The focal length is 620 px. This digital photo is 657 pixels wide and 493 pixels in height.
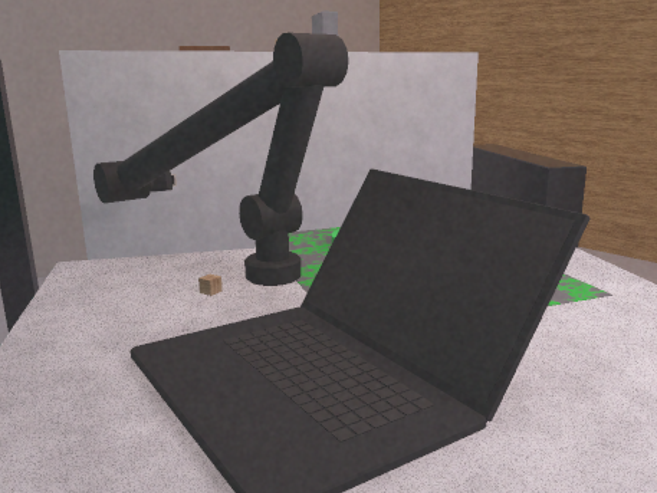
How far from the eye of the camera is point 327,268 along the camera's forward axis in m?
0.856

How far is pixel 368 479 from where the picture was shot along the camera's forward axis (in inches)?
19.94

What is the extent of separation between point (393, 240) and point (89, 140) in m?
0.917

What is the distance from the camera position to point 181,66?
4.641ft

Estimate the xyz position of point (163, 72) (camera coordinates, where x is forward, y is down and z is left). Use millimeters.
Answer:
(1410, -390, 370)

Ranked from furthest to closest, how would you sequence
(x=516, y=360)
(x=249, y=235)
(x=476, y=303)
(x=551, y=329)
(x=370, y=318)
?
1. (x=249, y=235)
2. (x=551, y=329)
3. (x=370, y=318)
4. (x=476, y=303)
5. (x=516, y=360)

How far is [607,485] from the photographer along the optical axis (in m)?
0.495

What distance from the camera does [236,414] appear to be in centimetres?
59.3

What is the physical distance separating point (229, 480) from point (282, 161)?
50.8 cm

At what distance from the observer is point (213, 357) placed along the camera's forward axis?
0.715 metres

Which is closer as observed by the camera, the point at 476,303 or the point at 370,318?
the point at 476,303

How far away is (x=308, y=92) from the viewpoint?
0.839 metres

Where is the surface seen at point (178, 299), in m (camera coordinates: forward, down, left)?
(0.932, 0.080, 0.223)

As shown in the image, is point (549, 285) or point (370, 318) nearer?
point (549, 285)

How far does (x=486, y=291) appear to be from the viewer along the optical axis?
2.089 ft

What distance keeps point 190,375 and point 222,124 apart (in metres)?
0.408

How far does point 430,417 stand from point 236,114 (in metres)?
0.532
